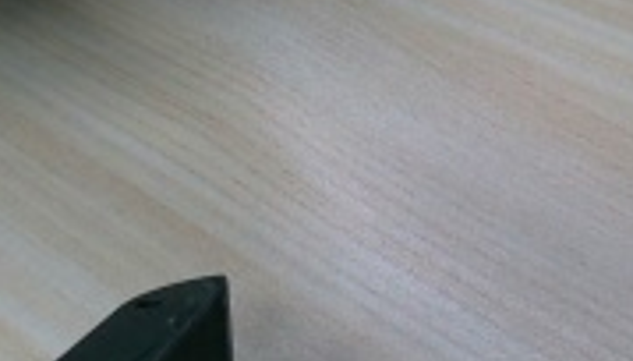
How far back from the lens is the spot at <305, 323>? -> 0.114 meters
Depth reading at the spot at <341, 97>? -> 0.137 meters
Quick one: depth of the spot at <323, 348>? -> 0.111 meters
